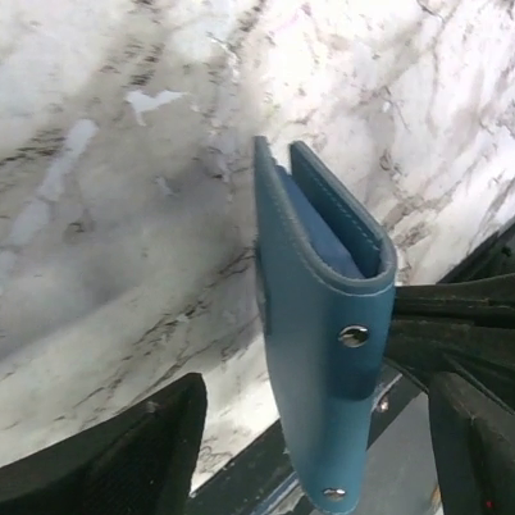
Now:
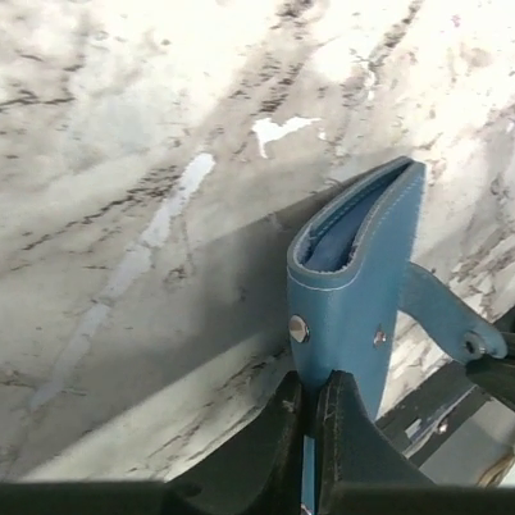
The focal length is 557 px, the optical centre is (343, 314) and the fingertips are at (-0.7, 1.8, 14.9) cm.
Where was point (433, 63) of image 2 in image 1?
[292, 46]
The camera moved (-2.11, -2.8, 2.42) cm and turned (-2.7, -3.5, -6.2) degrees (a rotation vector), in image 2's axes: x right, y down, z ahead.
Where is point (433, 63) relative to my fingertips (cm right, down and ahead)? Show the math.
In image 1: (292, 46)
Lens distortion: small
With the camera's turn undone = (292, 46) rotated by (2.7, 3.5, 6.2) degrees = (357, 11)
Shift in x = 357 - 433 = -76 px
Pixels from centre = 357 - 343 = 14 px
Depth = (focal length · move right - pixels from centre · move ahead) / shift = (557 · (-2.11) - 14 · 2.42) / (-76) = (-1175.27 - 33.88) / (-76) = -1209.15 / (-76) = 15.9 cm
Right of the camera = (x - centre x) · depth / focal length = (433 - 343) · 15.9 / 557 = 2.6 cm
Down from the camera = (y - centre y) · depth / focal length = (63 - 314) · 15.9 / 557 = -7.2 cm
From the fingertips = (right, down, depth) - fingertips = (2.6, -7.2, 15.9) - (-0.7, 1.8, 14.9) = (3.3, -9.0, 1.0) cm
Would the fingertips close on that exact spot? no
